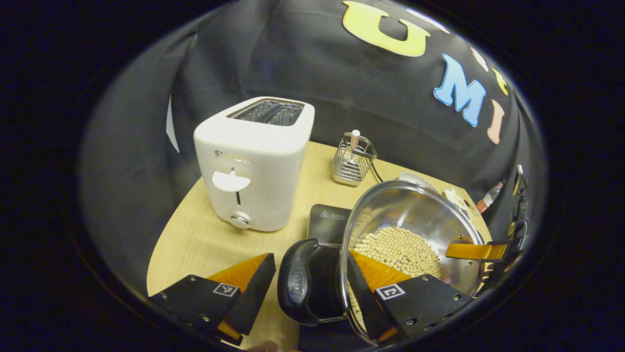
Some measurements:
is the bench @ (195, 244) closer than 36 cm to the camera Yes
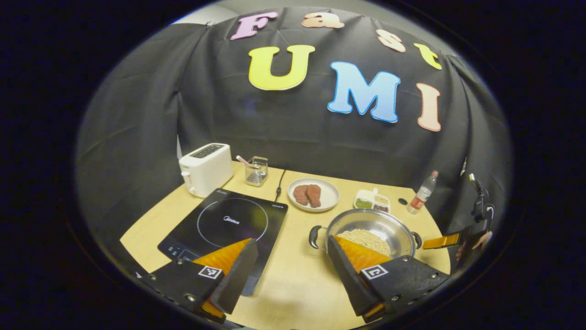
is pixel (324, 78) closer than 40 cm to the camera No
